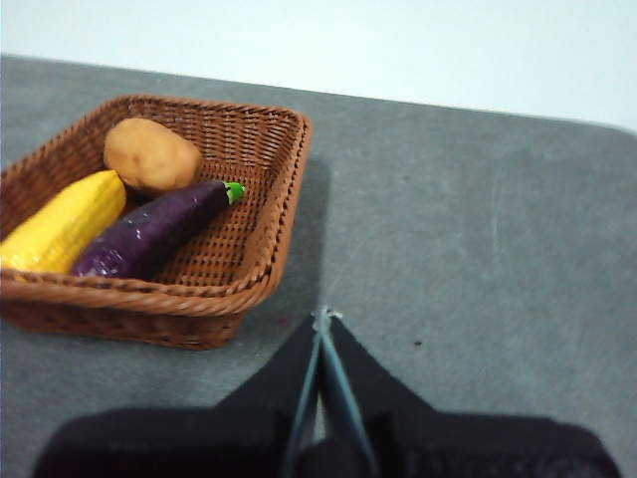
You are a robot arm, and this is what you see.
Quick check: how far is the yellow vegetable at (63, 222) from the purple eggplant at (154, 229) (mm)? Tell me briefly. Close to 52 mm.
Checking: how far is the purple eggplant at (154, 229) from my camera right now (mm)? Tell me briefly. Depth: 283 mm.
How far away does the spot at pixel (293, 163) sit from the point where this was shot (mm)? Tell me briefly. 351 mm.
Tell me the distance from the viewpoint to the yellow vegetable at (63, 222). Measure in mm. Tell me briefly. 272 mm or so.
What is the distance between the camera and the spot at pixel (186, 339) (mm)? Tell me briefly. Looks like 256 mm.
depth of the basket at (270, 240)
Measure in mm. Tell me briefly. Roughly 257 mm.
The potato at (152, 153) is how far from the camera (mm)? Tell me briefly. 337 mm.
